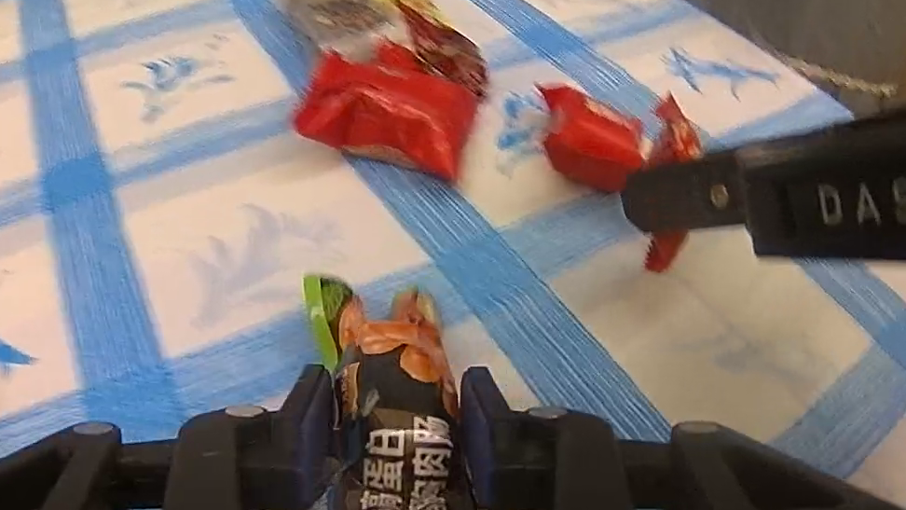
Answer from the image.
Tell me how wide the dark red wrapper @ (404, 117) is.
1: 0.132m
2: 0.018m
3: 0.068m
4: 0.035m
Answer: 4
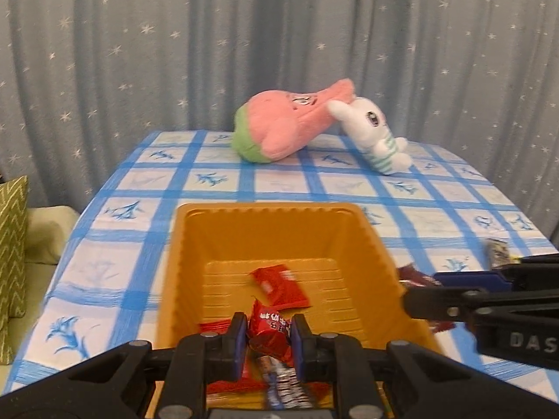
Tell me how wide the red pouch @ (278, 283) is.
1: 0.023m
2: 0.034m
Answer: 2
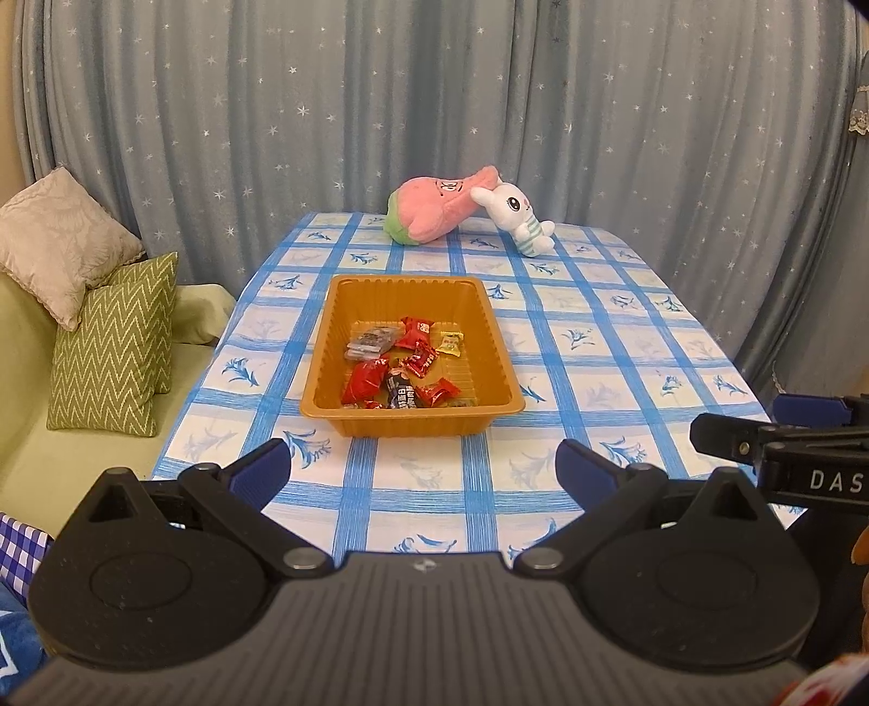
Tell me how wide the orange tray @ (360, 302) is.
1: 0.059m
2: 0.215m
3: 0.112m
4: 0.031m
Answer: 2
